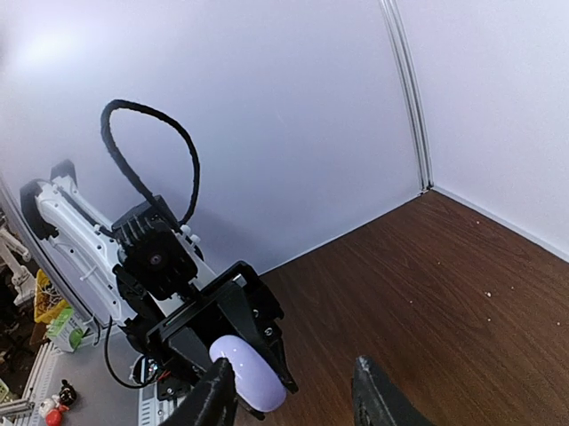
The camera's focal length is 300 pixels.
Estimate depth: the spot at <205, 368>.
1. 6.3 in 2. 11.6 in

1

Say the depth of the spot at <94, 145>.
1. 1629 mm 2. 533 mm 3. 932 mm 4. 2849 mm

2

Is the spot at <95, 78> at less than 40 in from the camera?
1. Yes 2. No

1

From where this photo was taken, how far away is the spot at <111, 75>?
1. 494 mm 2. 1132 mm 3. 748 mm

1

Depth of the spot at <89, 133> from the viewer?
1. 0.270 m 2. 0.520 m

2

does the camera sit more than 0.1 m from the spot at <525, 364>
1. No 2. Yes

2

